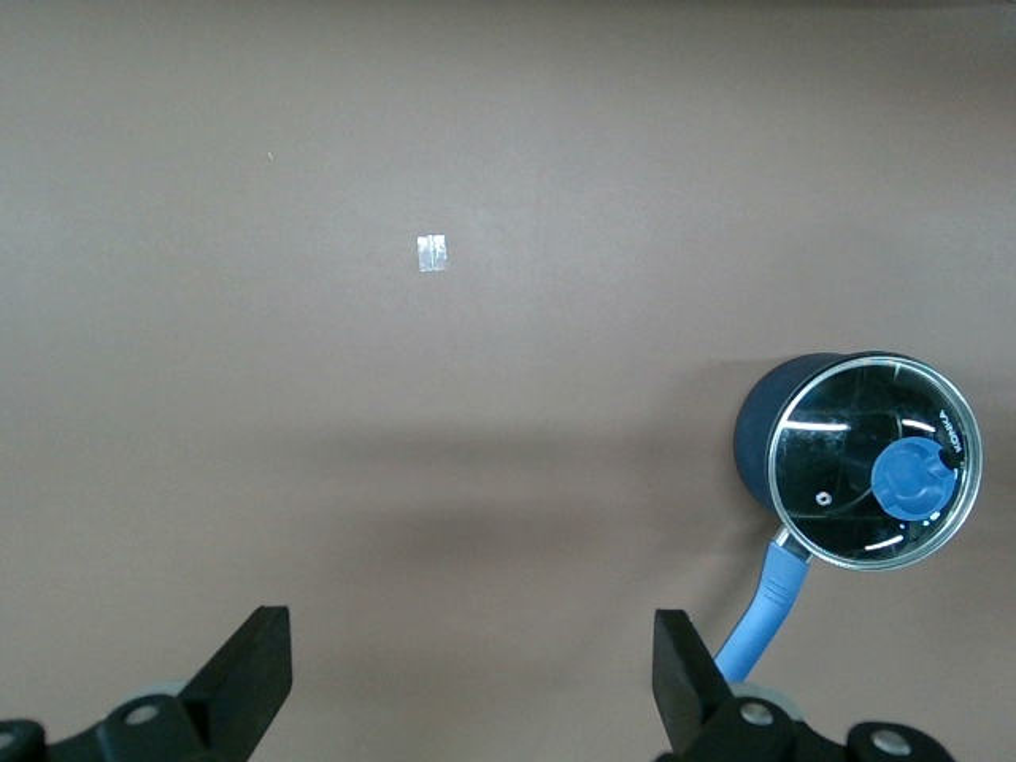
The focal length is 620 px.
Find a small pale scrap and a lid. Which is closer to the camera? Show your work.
Small pale scrap: pixel (432, 250), depth ≈ 53.5 cm
Lid: pixel (877, 440), depth ≈ 46.7 cm
Depths: 46.7 < 53.5
Answer: lid
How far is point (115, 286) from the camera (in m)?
0.53
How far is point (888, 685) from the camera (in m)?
0.59
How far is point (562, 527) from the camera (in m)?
0.56
